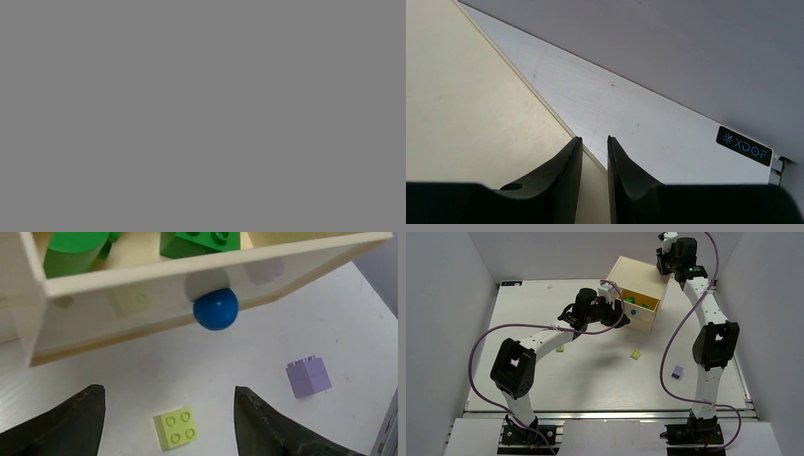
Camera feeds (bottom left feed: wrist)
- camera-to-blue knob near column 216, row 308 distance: 135 millimetres.
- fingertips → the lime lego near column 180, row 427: 179 millimetres.
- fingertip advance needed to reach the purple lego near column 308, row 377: 152 millimetres.
